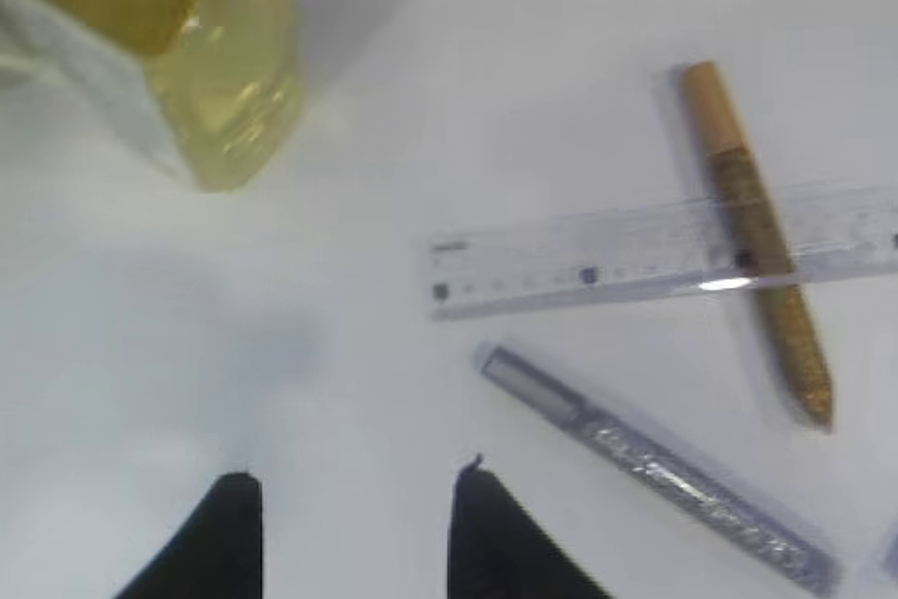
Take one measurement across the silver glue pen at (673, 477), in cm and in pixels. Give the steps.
True span ≈ 13.3 cm
Opposite edges: (488, 356), (835, 584)
Apparent span = √((835 − 488)² + (584 − 356)²) = 415 px
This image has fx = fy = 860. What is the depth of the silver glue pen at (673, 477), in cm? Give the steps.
Distance = focal length × true span ÷ apparent span = 860 × 13.3 ÷ 415 = 27.6 cm
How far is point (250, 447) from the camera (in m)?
0.28
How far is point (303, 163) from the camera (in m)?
0.30
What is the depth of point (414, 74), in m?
0.30
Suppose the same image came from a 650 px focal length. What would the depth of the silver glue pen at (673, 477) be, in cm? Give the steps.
Distance = focal length × true span ÷ apparent span = 650 × 13.3 ÷ 415 = 20.8 cm
